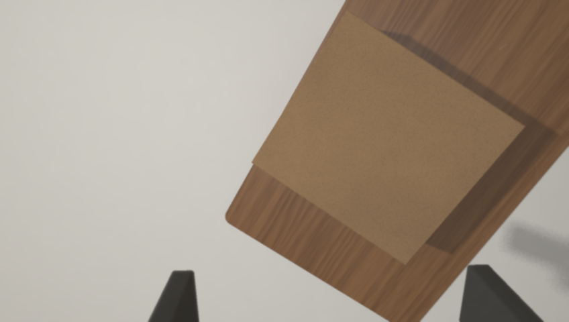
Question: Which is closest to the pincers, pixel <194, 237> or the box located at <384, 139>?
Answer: The box

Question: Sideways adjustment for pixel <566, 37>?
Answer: 19.0 centimeters right

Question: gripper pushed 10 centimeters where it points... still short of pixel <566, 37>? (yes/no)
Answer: Yes

